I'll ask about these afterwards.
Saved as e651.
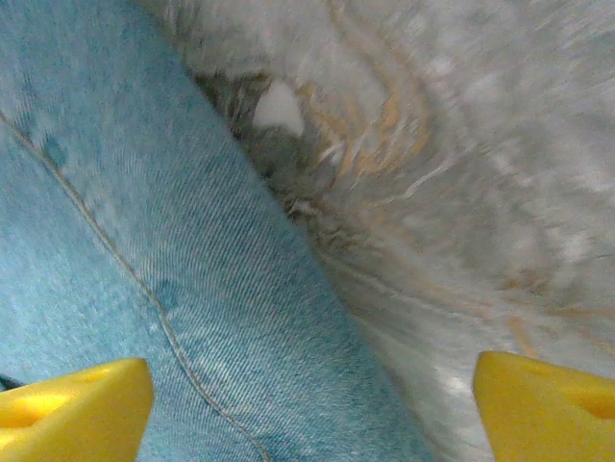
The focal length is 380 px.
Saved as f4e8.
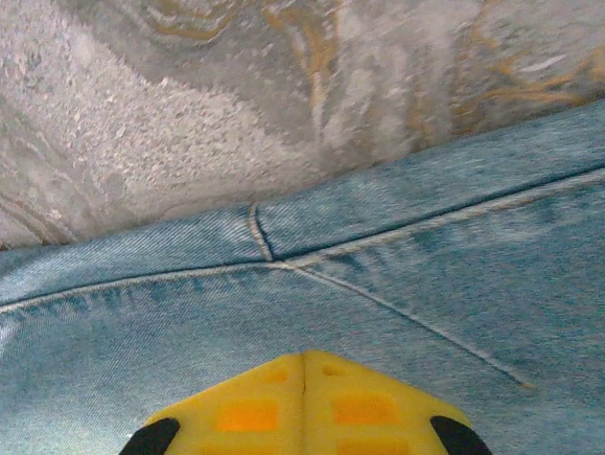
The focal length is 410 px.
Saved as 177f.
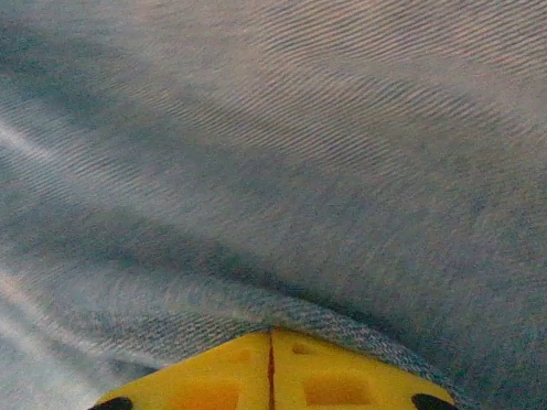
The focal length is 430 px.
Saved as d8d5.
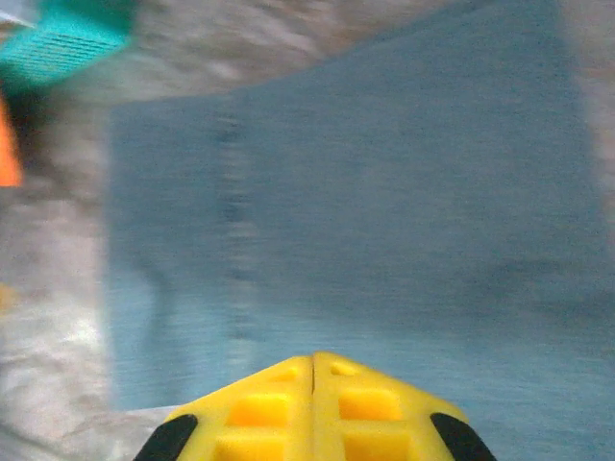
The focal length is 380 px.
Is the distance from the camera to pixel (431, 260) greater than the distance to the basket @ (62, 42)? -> No
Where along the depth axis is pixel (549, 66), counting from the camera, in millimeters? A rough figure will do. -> 235
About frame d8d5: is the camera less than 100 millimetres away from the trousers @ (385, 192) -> No
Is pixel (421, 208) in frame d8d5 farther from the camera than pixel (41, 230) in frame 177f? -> Yes
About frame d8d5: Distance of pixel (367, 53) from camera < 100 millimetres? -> No
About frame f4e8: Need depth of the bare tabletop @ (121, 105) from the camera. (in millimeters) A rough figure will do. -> 157
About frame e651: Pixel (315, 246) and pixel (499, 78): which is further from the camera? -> pixel (315, 246)
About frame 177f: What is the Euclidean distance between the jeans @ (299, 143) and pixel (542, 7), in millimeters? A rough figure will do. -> 56
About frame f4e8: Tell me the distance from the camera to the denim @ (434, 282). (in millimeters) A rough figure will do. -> 130
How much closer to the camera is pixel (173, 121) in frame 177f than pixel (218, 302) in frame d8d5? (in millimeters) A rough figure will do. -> 158
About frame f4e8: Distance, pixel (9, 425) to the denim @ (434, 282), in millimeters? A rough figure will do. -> 230
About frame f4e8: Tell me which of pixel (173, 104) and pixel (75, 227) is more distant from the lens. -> pixel (75, 227)
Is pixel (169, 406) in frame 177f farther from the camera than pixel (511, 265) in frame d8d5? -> No
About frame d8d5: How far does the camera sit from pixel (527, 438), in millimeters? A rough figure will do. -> 220
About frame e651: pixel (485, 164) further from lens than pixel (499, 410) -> Yes
